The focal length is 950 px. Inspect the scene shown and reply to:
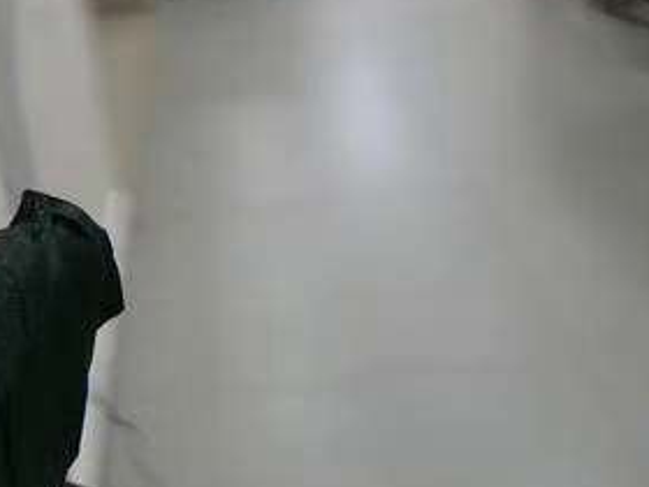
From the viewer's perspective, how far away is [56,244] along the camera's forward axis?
0.095 m

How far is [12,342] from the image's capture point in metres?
0.079

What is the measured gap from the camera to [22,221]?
101 millimetres

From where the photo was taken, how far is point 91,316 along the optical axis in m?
0.102
